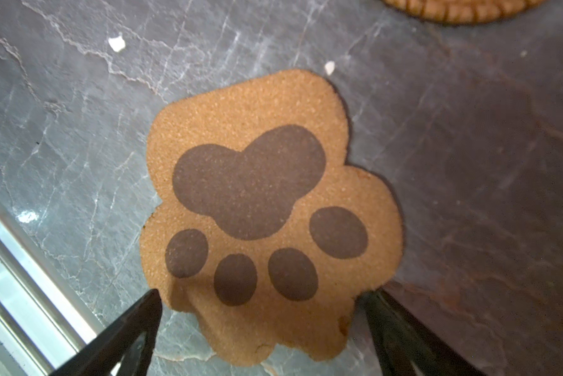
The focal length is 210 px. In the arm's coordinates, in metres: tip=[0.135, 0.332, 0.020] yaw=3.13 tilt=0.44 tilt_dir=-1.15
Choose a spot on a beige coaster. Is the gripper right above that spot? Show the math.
Beige coaster: at (271, 235)
Where the gripper would land: (260, 297)
Offset right in the image ≈ 0.006 m
Offset up in the image ≈ 0.028 m
Image right, in the arm's axes = (cos(yaw), sin(yaw)) = (cos(3.13), sin(3.13)) = (-1.000, 0.012)
Image up, in the arm's axes = (-sin(yaw), cos(yaw)) = (-0.012, -1.000)
Move = offset right × image right + offset up × image up = 0.006 × (-1.000, 0.012) + 0.028 × (-0.012, -1.000) = (-0.006, -0.028) m
Target = tip + move = (0.135, 0.332) + (-0.006, -0.028) = (0.129, 0.304) m
Distance to move = √((-0.006)² + (-0.028)²) = 0.029 m
Lined up (within 0.02 m)? 0.029 ≥ 0.02, so no
